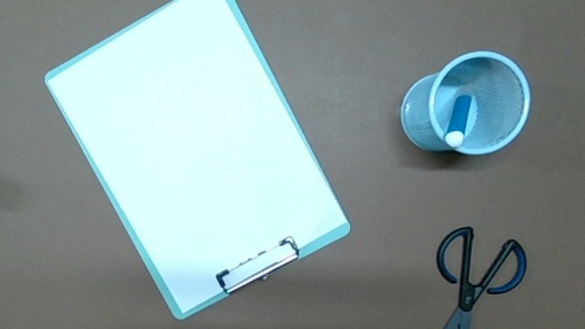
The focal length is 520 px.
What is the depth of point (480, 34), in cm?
54.2
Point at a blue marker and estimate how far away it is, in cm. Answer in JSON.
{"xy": [453, 138], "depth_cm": 44.3}
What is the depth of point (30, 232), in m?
0.586
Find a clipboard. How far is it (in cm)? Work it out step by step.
Position in the image: (174, 107)
Edges: (132, 25), (263, 277)
Span in pixels = √((263 - 132)² + (277 - 25)²) = 284 px
Physical span ≈ 30.7 cm
Depth = focal length × physical span / span in pixels = 520 × 30.7 / 284 = 56.2 cm
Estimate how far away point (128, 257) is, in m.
0.585
